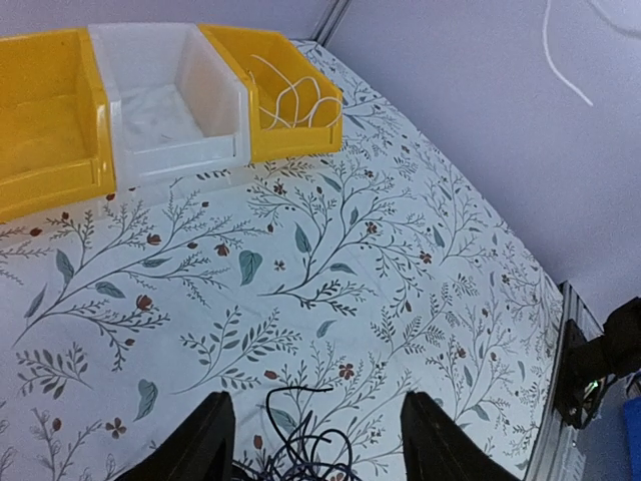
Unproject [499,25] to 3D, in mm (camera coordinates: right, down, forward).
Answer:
(315, -365, 458)

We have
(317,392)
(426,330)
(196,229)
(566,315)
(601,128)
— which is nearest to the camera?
(317,392)

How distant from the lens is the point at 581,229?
1.647ft

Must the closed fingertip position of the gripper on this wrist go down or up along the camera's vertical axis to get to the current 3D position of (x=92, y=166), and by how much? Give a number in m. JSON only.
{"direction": "up", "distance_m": 0.100}

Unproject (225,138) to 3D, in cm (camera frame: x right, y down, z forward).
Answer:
(-7.7, -8.2, 27.4)

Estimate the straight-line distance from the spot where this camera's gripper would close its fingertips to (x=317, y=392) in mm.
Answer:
153

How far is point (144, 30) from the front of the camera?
0.273 metres

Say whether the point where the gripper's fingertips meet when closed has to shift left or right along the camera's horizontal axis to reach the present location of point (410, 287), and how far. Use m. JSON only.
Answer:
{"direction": "right", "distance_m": 0.095}

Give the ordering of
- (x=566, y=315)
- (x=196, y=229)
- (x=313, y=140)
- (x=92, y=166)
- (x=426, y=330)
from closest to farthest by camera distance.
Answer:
(x=92, y=166) → (x=196, y=229) → (x=426, y=330) → (x=313, y=140) → (x=566, y=315)

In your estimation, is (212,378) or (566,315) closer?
(212,378)

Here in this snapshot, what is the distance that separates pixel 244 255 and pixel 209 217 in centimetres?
4.4

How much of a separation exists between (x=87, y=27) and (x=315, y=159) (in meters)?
0.291

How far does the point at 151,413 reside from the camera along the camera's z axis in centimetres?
17.5

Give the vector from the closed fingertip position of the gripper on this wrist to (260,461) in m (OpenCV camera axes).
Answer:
(-0.037, 0.094, 0.093)

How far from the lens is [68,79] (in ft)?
0.841

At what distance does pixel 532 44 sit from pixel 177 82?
552mm

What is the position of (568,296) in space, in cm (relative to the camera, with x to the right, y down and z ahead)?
(47.7, 11.4, 52.3)

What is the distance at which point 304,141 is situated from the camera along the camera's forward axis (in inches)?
13.23

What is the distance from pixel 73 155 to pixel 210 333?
196 millimetres

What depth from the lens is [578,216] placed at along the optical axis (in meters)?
0.499

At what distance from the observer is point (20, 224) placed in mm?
192

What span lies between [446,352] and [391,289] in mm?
86

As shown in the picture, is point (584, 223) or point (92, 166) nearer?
point (92, 166)

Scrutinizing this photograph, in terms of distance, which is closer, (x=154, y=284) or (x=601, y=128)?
(x=154, y=284)

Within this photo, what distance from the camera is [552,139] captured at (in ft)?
1.580

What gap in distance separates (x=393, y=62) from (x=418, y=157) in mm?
242

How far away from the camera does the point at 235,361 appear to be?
0.221 meters
